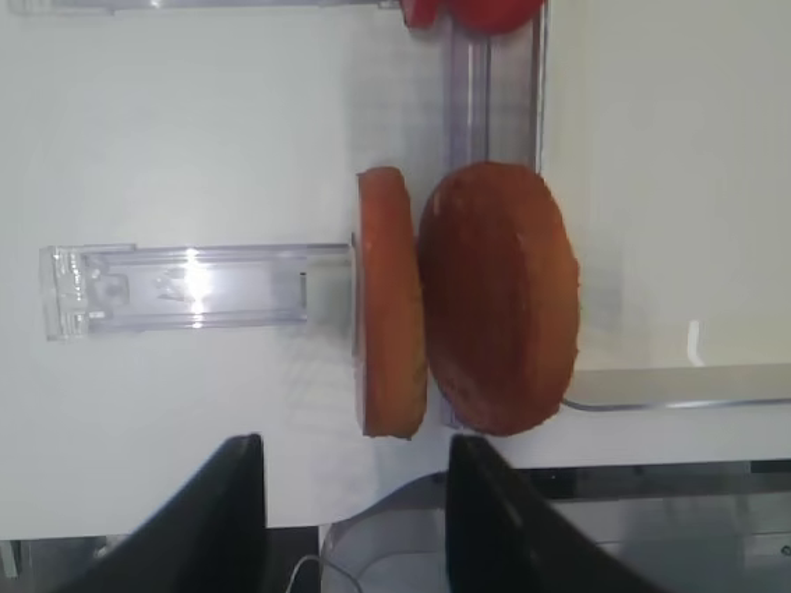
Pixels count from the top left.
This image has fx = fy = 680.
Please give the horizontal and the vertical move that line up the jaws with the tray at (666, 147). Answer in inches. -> 5.2 to the right and 1.0 up
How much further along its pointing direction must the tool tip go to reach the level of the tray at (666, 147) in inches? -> 7.3
